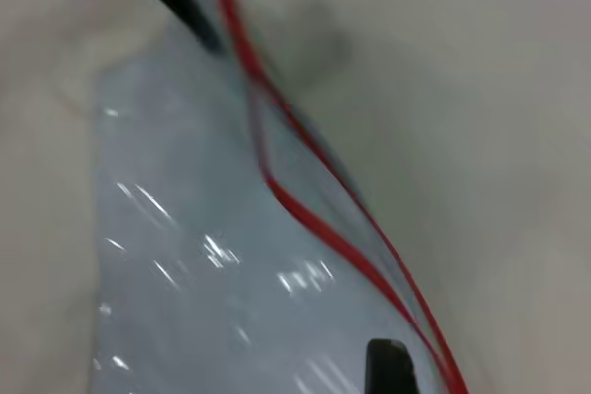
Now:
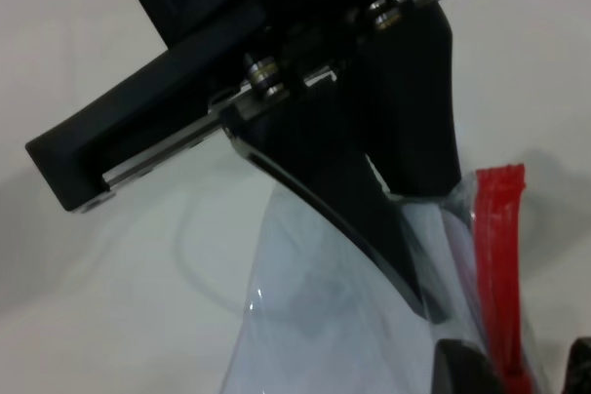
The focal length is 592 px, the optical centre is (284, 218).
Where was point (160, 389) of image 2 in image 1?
[96, 263]
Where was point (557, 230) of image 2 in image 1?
[395, 110]
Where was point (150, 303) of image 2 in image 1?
[78, 198]
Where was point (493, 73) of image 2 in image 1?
out of view
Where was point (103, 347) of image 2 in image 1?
[39, 238]
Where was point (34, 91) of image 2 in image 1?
out of view
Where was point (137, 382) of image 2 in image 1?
[74, 261]
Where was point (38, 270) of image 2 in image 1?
out of view
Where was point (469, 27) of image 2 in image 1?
out of view
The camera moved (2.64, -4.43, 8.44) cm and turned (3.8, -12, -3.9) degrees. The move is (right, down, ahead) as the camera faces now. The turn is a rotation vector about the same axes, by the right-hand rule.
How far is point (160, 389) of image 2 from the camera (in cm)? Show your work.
Match in image 1: (96, 263)
Lens distortion: small
With the camera's turn undone = (96, 263) rotated by (-3.8, 12, 3.9) degrees = (221, 292)
Disparity in y = 292 − 389 = -97 px
Pixels from centre = 292 − 218 = 74 px
Depth = (focal length × move down − pixels from centre × move ahead) / disparity = (592 × (-4.43) − 74 × 8.44) / (-97) = (-2622.56 − 624.56) / (-97) = -3247.12 / (-97) = 33.5 cm
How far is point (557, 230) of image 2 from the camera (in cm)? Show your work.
Match in image 1: (395, 110)
Lens distortion: small
With the camera's turn undone = (395, 110) rotated by (-3.8, 12, 3.9) degrees = (535, 157)
Disparity in y = 157 − 230 = -73 px
Pixels from centre = 157 − 218 = -61 px
Depth = (focal length × move down − pixels from centre × move ahead) / disparity = (592 × (-4.43) − (-61) × 8.44) / (-73) = (-2622.56 − (-514.84)) / (-73) = -2107.72 / (-73) = 28.9 cm
